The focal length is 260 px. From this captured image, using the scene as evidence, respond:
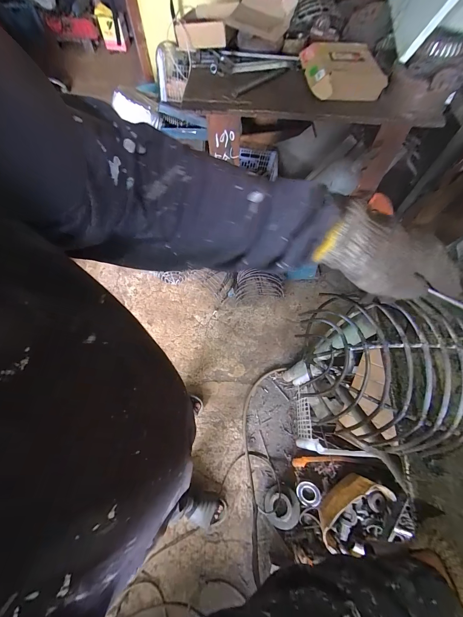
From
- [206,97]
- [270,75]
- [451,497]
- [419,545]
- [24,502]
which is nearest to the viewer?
[24,502]

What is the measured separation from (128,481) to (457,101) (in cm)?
138.2

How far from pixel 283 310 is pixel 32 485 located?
130.3 cm

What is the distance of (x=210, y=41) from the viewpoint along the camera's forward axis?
107.6 centimetres

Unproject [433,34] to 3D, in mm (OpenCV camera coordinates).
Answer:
(598, -810, 758)

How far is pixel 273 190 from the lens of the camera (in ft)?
0.78

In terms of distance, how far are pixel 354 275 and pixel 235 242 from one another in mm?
126

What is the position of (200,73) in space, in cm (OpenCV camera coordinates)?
(-13.3, -100.2, 109.3)

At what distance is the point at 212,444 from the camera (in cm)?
112.6

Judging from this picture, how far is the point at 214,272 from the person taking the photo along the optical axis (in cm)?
138.0

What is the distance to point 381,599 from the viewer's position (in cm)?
19.8

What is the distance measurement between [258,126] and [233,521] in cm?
219.5

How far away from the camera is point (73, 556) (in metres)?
0.20

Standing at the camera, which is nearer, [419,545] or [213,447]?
[419,545]

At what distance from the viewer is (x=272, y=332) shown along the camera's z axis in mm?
1352

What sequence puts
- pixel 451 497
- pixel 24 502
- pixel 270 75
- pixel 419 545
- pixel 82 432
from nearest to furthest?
pixel 24 502, pixel 82 432, pixel 419 545, pixel 451 497, pixel 270 75

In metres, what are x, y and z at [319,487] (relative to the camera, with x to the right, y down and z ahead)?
(0.339, 0.693, 0.990)

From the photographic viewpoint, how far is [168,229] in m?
0.26

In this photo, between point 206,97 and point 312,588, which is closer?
point 312,588

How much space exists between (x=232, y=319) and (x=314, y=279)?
1.728 feet

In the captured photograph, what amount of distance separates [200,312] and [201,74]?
3.488ft

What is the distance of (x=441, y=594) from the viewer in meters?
0.20

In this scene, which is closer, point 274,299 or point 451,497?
point 451,497
